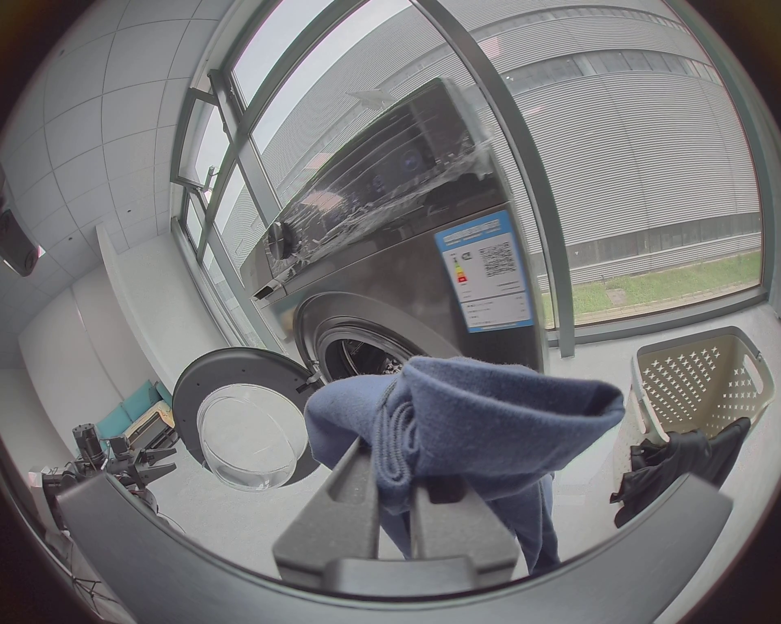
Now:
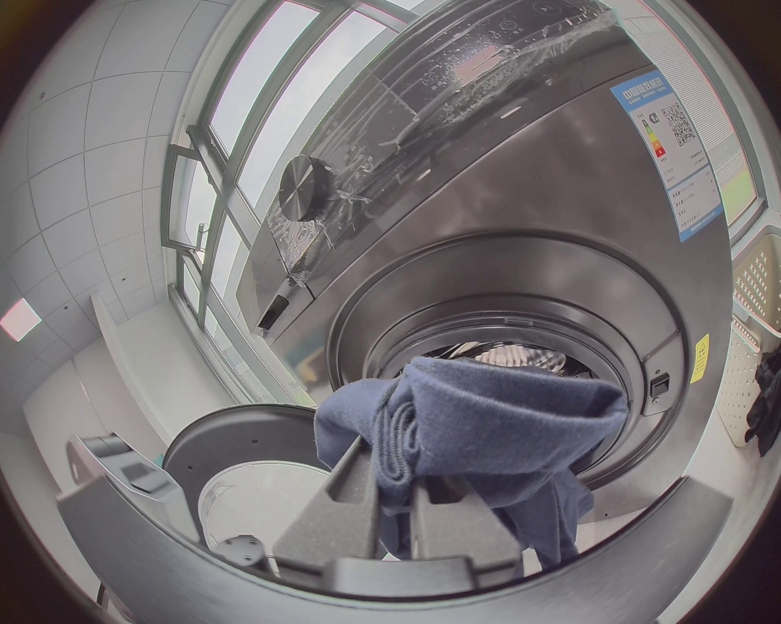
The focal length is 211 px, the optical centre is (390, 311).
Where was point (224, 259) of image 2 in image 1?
[228, 201]
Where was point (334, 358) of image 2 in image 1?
[298, 327]
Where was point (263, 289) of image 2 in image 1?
[259, 275]
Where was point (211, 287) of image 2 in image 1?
[214, 225]
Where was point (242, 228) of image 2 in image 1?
[248, 177]
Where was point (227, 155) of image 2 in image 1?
[245, 105]
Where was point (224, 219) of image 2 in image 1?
[233, 167]
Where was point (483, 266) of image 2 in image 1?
[361, 308]
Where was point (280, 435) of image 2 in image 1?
[259, 368]
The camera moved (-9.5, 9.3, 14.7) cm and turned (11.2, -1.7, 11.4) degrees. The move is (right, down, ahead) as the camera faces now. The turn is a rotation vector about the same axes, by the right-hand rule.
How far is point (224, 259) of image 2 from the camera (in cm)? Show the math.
Same point in image 1: (228, 201)
Lens distortion: too large to triangulate
Depth: about 167.6 cm
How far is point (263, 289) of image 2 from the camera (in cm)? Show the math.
Same point in image 1: (259, 275)
Lens distortion: too large to triangulate
Depth: about 26.0 cm
